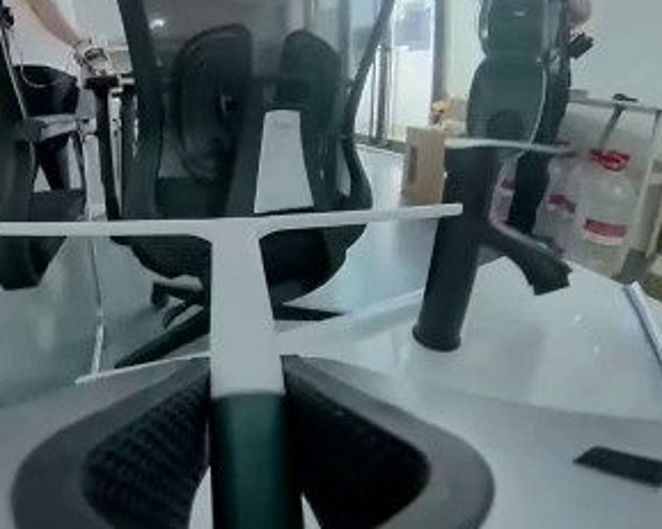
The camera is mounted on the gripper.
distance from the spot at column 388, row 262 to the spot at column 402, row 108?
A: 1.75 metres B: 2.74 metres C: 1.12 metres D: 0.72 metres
B
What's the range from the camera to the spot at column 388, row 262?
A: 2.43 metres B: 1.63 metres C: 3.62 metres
B
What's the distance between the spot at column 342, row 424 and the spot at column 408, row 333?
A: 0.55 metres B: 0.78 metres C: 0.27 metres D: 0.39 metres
C
